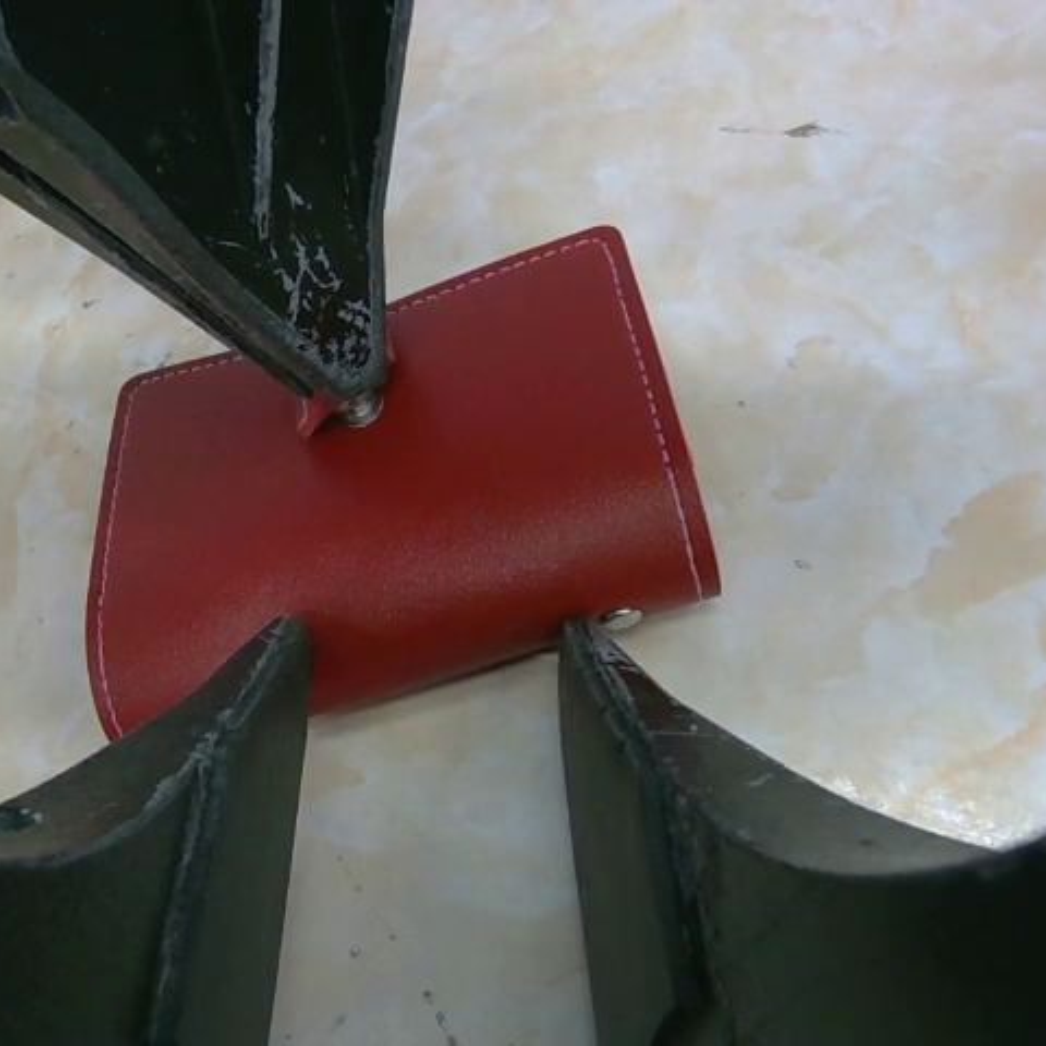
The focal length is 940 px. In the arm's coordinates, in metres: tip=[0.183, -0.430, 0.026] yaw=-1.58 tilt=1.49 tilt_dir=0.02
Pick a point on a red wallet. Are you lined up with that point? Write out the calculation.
Red wallet: pixel (473, 521)
Spot straight below the gripper: (433, 645)
Offset right in the picture ~ 0.010 m
Offset up in the picture ~ 0.015 m
Picture right, in the arm's axes = (cos(yaw), sin(yaw)) = (cos(-1.58), sin(-1.58)) = (-0.009, -1.000)
Picture up, in the arm's axes = (-sin(yaw), cos(yaw)) = (1.000, -0.009)
Move = offset right * picture right + offset up * picture up = 0.010 * (-0.009, -1.000) + 0.015 * (1.000, -0.009) = (0.015, -0.010) m
Goal = tip + move = (0.183, -0.430) + (0.015, -0.010) = (0.198, -0.440) m
Distance to move = sqrt(0.015**2 + (-0.010)**2) = 0.018 m
Lined up (within 0.02 m)? 0.018 < 0.02, so yes
